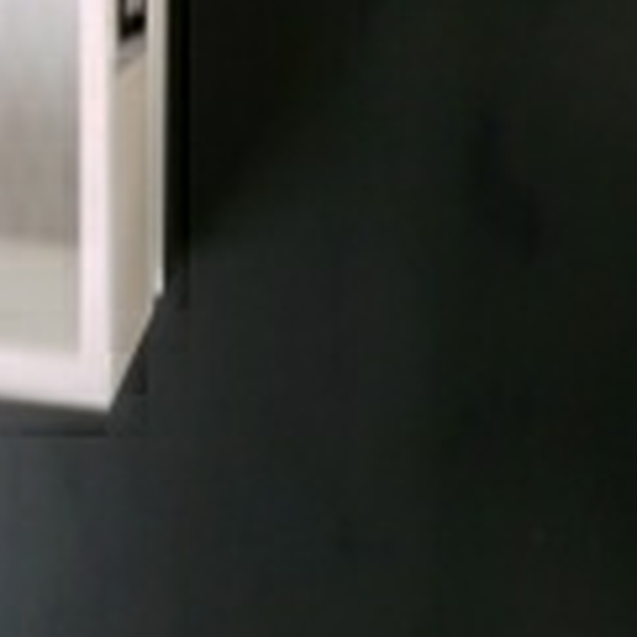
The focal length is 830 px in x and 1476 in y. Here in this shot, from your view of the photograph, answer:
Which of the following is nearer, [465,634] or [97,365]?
[97,365]

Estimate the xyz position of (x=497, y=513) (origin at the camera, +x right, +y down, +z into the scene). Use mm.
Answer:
(40, 25, 184)

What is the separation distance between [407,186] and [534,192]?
27 millimetres

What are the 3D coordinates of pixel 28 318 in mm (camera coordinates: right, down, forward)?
(-50, 0, 147)

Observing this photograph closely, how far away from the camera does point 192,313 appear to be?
0.179 metres

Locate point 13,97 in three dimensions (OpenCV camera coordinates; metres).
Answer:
(-0.061, -0.025, 0.172)

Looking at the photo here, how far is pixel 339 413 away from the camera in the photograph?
18.2cm

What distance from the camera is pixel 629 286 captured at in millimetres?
176

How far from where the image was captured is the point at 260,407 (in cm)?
18.2

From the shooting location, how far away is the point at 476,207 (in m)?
0.174

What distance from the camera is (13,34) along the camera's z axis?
17.0 cm

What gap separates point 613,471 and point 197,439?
9.2 cm

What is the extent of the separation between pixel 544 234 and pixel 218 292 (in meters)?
0.070

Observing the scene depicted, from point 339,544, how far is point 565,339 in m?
0.056

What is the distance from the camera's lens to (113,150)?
13.4 cm

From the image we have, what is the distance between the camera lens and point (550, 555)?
18.6 cm

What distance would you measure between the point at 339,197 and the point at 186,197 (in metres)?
0.032

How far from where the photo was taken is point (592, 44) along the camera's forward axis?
169mm

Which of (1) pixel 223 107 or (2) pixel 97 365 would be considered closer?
(2) pixel 97 365

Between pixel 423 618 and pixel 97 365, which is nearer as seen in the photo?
pixel 97 365
